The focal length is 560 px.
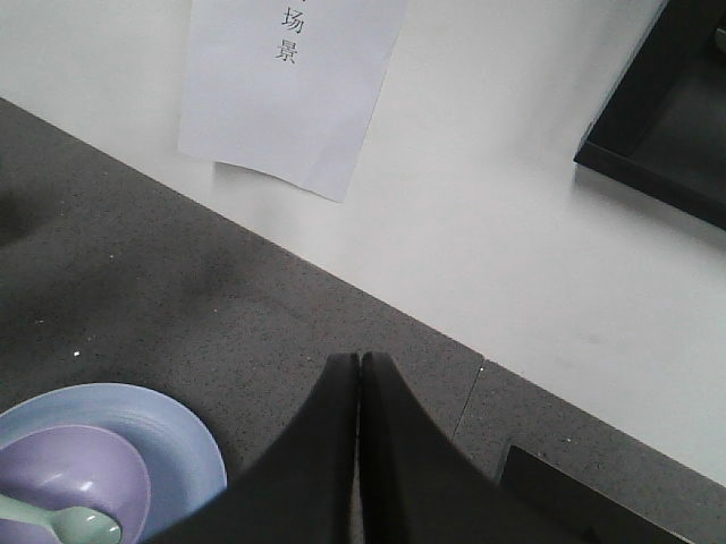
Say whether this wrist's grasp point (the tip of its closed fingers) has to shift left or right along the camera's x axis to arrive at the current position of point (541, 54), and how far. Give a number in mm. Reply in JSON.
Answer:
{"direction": "right", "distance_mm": 156}

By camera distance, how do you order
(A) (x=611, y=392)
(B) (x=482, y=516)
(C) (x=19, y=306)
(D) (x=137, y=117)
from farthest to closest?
(D) (x=137, y=117), (A) (x=611, y=392), (C) (x=19, y=306), (B) (x=482, y=516)

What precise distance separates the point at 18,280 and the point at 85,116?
26.0 centimetres

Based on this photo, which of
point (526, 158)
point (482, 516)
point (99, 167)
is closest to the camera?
point (482, 516)

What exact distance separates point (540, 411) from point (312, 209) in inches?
14.40

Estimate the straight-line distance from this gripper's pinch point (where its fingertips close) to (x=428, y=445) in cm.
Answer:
4.1

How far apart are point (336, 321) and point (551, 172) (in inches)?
12.24

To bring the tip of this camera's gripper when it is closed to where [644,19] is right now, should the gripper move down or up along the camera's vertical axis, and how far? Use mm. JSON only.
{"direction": "up", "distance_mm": 214}

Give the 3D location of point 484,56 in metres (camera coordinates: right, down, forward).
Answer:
(0.111, -0.177, 0.523)

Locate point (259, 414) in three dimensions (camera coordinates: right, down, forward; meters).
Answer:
(-0.108, 0.171, 0.581)

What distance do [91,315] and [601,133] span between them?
21.39 inches

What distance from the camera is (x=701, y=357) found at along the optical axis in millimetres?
590

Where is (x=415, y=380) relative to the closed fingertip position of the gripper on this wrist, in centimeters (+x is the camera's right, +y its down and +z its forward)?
(6.1, 12.5, 54.0)

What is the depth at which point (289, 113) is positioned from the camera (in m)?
0.625

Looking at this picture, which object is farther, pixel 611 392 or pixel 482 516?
pixel 611 392

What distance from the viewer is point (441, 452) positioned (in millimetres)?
79

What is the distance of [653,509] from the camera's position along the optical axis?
0.605 m

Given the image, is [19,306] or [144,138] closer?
[19,306]

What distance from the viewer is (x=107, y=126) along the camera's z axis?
77.2 centimetres

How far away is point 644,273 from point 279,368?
39.4 cm

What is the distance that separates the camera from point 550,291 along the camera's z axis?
2.042 ft

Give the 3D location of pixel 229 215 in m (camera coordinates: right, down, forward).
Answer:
(-0.181, -0.044, 0.763)

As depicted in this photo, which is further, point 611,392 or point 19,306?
point 611,392

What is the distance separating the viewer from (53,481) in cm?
47.5

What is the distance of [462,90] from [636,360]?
353 mm

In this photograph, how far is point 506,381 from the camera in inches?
27.18

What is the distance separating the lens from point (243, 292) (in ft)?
2.298
